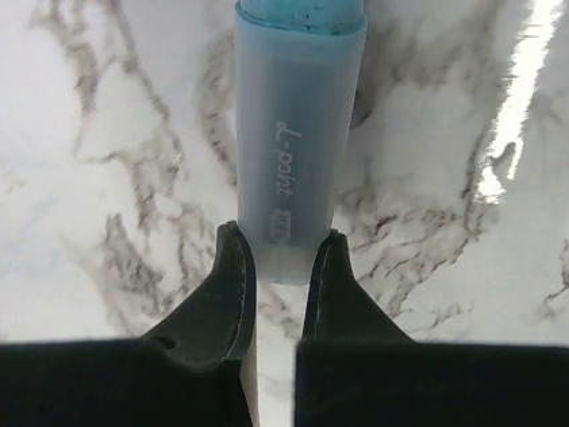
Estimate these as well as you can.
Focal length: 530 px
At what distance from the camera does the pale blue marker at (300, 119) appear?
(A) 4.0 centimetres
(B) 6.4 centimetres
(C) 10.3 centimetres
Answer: C
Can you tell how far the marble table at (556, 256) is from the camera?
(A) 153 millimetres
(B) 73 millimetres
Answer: A
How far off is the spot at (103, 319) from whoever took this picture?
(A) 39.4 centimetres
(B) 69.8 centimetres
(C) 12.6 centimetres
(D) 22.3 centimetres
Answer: D
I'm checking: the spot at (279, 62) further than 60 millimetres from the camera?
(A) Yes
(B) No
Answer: A
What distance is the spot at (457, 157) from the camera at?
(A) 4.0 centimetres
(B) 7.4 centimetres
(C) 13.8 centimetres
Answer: C
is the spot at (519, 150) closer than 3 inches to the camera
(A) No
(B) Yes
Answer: A
